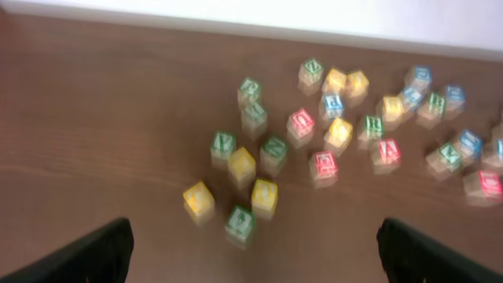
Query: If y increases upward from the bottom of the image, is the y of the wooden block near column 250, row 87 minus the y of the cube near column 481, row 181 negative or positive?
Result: Positive
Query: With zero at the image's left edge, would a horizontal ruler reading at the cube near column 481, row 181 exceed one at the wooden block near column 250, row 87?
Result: Yes
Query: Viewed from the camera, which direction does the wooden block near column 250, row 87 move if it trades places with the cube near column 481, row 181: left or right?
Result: Right
